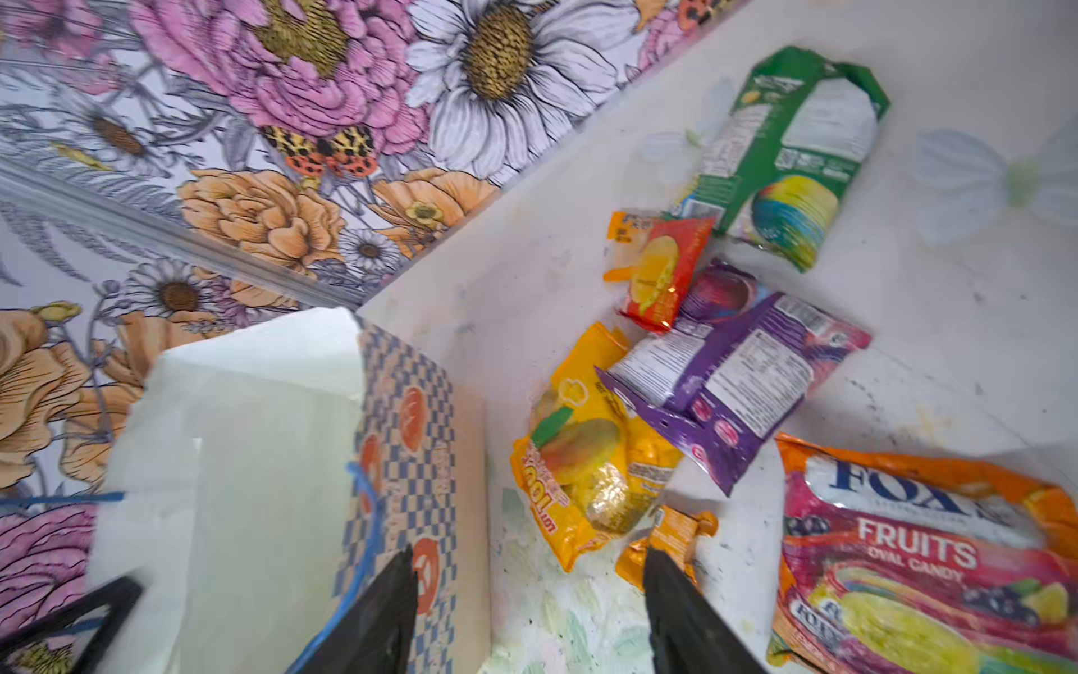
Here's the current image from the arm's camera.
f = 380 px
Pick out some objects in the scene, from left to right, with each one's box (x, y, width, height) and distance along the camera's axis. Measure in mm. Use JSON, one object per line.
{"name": "yellow mango candy wrapper", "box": [510, 323, 172, 249], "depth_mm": 325}
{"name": "purple candy wrapper", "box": [599, 261, 272, 234], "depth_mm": 276}
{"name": "orange candy wrapper", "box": [604, 212, 111, 121], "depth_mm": 339}
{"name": "green candy wrapper", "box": [671, 47, 219, 225], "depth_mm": 304}

